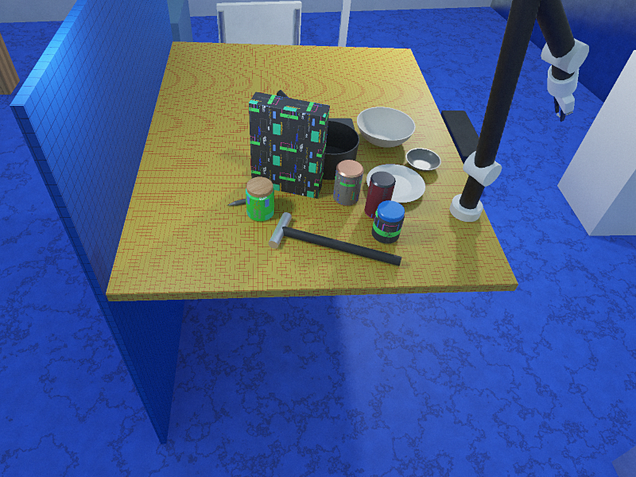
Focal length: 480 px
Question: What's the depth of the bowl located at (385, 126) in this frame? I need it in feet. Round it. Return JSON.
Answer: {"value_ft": 5}

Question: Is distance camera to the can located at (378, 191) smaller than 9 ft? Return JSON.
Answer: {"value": true}

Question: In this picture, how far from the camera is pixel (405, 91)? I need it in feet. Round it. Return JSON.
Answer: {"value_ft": 6}

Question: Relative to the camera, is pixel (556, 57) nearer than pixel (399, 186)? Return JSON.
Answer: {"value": true}

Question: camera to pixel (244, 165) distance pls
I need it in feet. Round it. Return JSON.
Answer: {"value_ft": 5}

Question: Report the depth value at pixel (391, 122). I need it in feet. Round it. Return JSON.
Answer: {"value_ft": 5}

